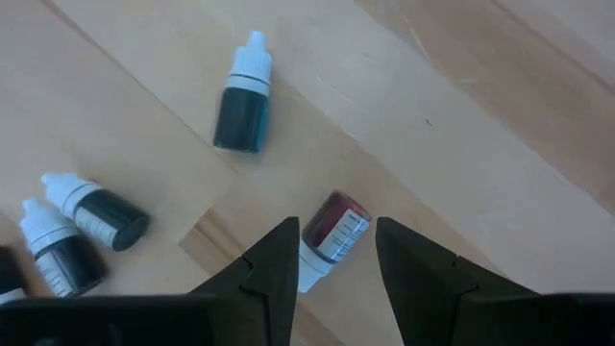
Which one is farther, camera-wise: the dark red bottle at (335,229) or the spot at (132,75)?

The spot at (132,75) is the farther one.

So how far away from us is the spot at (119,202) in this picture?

It's roughly 134 millimeters from the lens.

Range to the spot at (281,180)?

The camera is 136 millimeters from the spot at (281,180).

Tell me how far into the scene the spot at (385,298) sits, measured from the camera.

It's roughly 132 millimeters from the lens.

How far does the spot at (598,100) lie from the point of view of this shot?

Close to 120 millimeters.

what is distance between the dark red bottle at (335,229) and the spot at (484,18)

approx 103 millimeters

